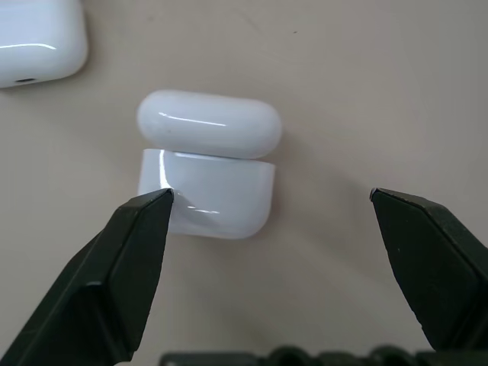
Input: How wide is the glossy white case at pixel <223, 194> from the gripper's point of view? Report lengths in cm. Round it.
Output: 3 centimeters
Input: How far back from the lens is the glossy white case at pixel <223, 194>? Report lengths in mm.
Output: 106 millimeters
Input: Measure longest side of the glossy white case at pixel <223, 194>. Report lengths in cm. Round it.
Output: 5 centimeters
